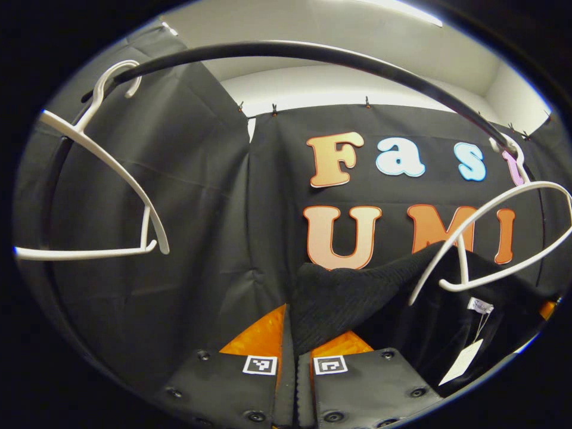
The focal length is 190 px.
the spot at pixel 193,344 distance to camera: 19.6 inches
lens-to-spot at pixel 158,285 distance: 17.1 inches
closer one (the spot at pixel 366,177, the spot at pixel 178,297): The spot at pixel 178,297
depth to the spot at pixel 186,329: 19.3 inches
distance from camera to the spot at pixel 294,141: 37.2 inches
